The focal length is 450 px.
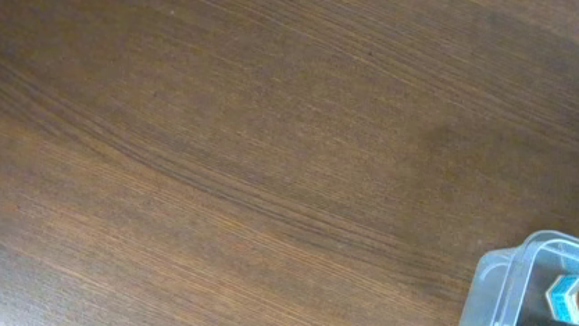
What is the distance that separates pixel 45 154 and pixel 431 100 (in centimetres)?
34.9

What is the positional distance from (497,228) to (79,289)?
0.367 meters

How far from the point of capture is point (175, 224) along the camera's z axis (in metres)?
0.392

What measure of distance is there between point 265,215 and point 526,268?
8.21 inches

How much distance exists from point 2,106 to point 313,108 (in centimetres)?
27.7

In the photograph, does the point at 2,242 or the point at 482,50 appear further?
the point at 482,50

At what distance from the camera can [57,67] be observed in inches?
16.62

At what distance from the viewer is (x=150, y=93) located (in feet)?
1.369

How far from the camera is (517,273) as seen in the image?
29.0cm

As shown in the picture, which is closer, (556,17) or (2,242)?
(2,242)

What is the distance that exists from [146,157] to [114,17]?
0.138 metres

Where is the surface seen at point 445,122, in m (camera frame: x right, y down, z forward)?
(0.143, -0.037, 0.412)

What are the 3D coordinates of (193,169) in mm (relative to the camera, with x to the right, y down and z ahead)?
(-84, 7, 402)

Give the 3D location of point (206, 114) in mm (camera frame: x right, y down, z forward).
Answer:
(-74, -43, 413)

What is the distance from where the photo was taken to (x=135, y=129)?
1.345ft

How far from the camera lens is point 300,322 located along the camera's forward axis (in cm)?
37.5

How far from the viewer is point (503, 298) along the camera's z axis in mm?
290

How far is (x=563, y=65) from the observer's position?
424mm

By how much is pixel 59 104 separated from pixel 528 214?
17.03 inches

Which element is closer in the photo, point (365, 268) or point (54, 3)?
point (365, 268)

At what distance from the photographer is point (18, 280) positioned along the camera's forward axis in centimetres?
38.2
